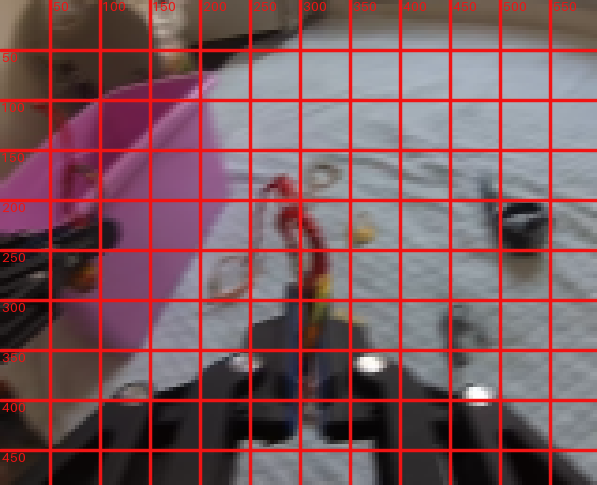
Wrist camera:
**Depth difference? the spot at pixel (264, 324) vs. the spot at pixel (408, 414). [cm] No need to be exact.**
3 centimetres.

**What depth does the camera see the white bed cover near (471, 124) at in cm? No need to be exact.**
54 centimetres.

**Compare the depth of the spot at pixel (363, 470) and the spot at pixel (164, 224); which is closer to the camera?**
The spot at pixel (363, 470).

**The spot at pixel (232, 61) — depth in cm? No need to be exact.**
99 centimetres.

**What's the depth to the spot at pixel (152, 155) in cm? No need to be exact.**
33 centimetres.

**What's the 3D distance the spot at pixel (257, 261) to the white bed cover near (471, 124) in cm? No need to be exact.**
44 centimetres.

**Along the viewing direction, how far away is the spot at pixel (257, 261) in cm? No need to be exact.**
42 centimetres.

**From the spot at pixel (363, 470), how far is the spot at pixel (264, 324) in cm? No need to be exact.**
23 centimetres.

